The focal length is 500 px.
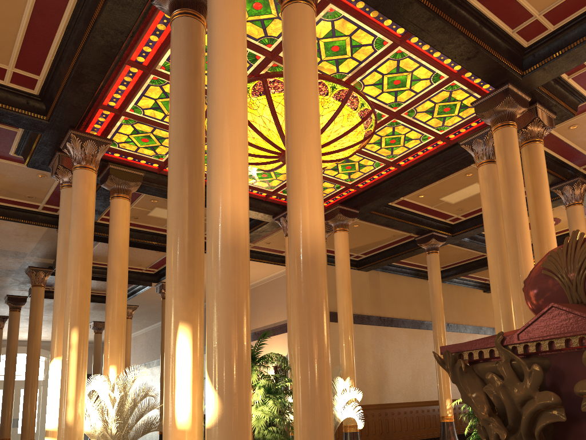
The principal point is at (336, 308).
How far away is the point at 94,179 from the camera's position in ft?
26.7

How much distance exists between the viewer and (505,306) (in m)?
8.18

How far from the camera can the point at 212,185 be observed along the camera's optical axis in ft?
13.3

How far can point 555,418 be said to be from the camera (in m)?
0.75

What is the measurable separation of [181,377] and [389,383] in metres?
13.5

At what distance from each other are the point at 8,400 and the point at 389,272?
13.9m

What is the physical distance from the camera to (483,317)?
71.4 feet

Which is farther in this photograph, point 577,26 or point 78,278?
point 78,278

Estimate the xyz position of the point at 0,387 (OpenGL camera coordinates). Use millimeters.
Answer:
(-19327, -4608, -29117)

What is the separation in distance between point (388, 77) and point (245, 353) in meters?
5.54

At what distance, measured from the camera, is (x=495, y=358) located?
2.83 feet

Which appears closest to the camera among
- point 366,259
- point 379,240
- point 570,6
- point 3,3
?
point 3,3

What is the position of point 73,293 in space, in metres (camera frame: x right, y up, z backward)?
(-3.97, 0.23, -7.62)

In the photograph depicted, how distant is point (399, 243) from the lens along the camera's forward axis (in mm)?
15504

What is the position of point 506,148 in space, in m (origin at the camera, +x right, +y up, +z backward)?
(2.59, 2.40, -7.47)

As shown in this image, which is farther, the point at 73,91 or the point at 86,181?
the point at 86,181

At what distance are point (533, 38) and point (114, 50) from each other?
561cm

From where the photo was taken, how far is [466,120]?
8.85 m

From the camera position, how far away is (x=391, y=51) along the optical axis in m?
6.91

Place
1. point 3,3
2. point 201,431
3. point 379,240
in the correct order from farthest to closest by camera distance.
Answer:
point 379,240
point 3,3
point 201,431

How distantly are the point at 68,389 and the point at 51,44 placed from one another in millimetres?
4724

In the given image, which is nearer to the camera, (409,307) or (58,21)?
(58,21)

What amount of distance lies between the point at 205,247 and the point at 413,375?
8.72 metres
